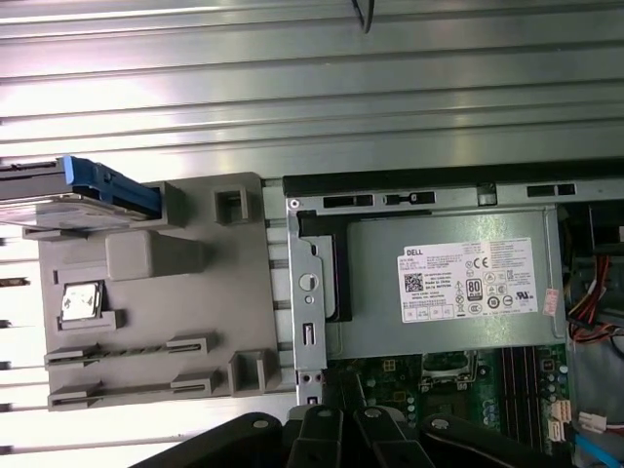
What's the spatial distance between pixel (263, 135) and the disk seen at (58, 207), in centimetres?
19.5
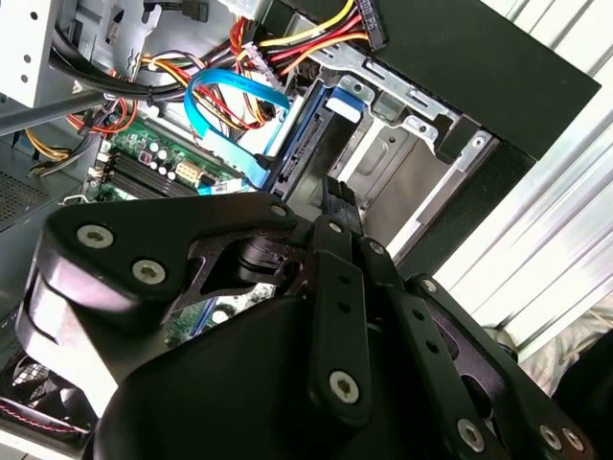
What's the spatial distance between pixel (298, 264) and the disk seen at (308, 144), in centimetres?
9.0
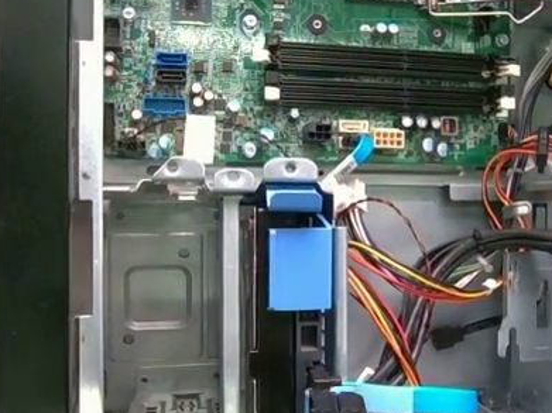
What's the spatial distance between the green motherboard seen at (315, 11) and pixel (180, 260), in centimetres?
16.3
